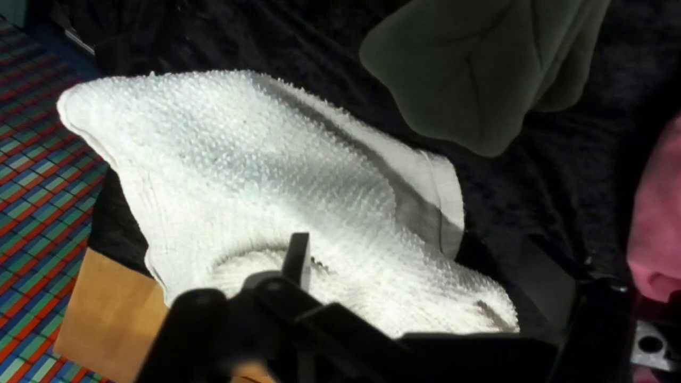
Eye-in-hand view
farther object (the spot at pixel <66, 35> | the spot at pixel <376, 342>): spot at pixel <66, 35>
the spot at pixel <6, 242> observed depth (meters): 0.756
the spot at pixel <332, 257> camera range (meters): 0.197
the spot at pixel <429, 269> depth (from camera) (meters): 0.197
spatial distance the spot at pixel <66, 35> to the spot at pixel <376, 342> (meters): 1.422
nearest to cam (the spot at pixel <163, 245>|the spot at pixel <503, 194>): spot at pixel <503, 194>
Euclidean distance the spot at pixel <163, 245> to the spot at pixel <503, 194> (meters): 0.242
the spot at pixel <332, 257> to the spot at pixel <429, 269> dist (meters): 0.049
